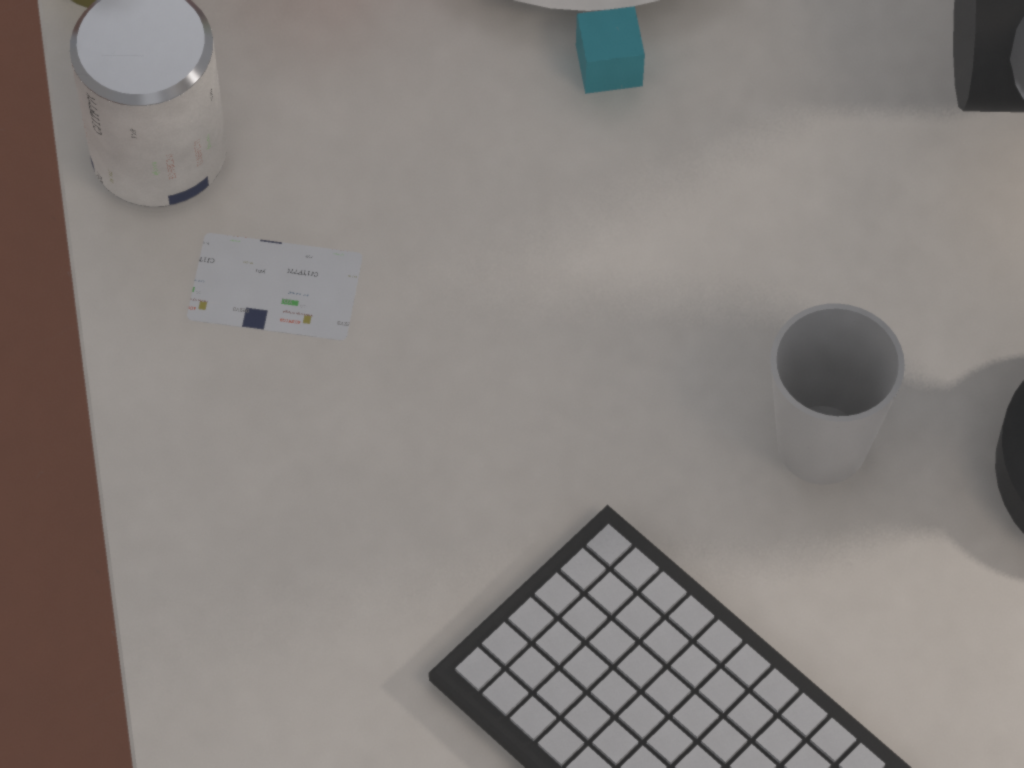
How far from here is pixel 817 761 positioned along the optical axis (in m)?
1.687

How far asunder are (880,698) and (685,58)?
1.285 ft

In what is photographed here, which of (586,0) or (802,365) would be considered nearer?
(802,365)

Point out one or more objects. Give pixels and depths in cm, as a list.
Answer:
- block (610, 49): 186.3 cm

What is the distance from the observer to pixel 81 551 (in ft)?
8.523

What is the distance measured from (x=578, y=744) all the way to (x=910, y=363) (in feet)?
0.934

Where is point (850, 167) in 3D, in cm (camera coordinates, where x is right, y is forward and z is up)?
(18.4, 186.7, 11.8)

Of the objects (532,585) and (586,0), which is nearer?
(532,585)

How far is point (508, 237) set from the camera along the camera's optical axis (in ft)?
6.054

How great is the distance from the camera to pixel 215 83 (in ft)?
5.899

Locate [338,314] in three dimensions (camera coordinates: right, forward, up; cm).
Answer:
(-9.2, 182.2, 3.7)

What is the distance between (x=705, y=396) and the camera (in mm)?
1801

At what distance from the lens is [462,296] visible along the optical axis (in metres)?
1.828

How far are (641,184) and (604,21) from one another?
92mm

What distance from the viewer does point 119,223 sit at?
1.849 meters

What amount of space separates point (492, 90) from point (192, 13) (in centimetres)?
19.2

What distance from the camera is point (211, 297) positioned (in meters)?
1.826
